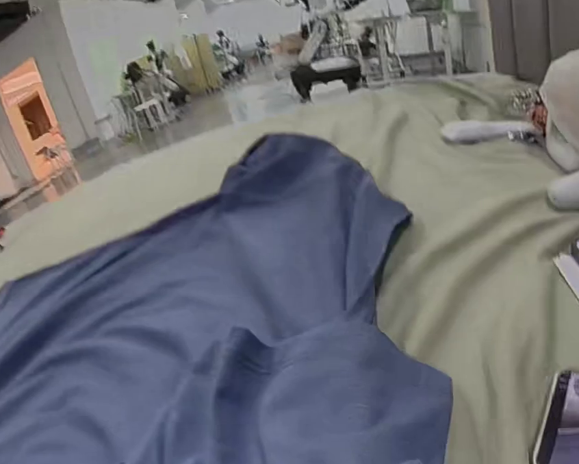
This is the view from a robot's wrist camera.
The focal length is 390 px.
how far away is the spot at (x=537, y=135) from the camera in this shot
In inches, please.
19.1 inches.

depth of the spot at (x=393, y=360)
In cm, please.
17.5 centimeters.

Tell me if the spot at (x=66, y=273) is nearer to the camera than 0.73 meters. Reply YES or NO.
YES.

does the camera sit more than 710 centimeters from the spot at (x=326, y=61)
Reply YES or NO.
NO.

